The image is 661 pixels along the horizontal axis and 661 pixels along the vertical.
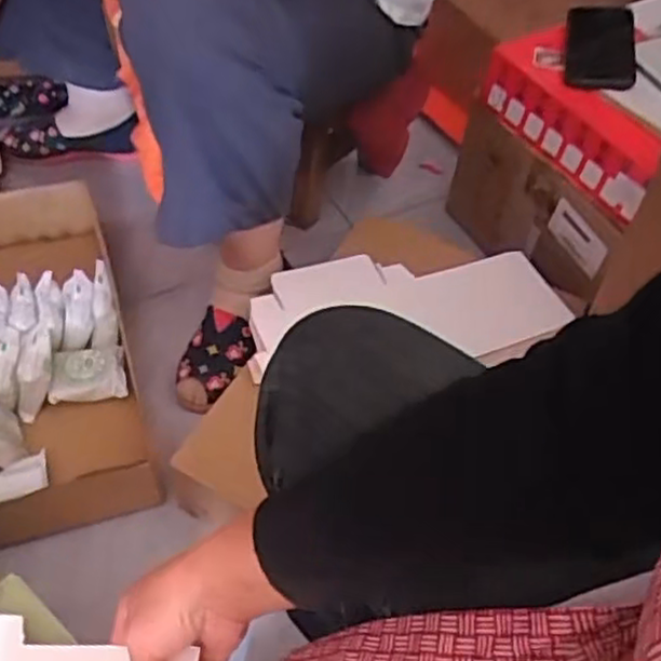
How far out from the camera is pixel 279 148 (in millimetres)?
733

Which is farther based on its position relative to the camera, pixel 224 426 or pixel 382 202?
pixel 382 202

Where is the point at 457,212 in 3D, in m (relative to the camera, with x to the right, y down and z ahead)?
(0.174, -0.162, 1.078)

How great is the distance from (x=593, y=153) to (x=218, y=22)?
0.48 metres

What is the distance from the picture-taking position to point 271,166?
738 mm

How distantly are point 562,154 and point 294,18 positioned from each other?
41.1 cm

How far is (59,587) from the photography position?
813mm

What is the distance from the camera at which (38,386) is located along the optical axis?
87.8 cm

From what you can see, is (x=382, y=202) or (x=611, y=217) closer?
(x=611, y=217)

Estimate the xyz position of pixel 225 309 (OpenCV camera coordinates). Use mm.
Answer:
(-130, -25, 942)

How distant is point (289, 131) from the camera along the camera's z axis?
73.7 cm

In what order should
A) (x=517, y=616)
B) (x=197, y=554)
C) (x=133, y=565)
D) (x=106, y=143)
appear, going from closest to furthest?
(x=517, y=616), (x=197, y=554), (x=133, y=565), (x=106, y=143)

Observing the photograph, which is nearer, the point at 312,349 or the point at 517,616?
the point at 517,616

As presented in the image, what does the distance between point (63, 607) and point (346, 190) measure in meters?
0.74

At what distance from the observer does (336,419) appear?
458 millimetres

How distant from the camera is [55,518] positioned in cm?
78.8

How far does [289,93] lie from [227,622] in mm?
467

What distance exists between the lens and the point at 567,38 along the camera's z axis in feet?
3.19

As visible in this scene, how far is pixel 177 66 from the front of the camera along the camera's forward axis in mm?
616

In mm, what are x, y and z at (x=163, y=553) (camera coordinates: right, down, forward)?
(-191, 255, 857)

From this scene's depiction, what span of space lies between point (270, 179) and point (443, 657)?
486 millimetres

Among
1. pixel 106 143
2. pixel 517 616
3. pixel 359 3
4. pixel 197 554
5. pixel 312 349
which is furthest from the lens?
pixel 106 143

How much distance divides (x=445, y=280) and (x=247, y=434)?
0.32 m
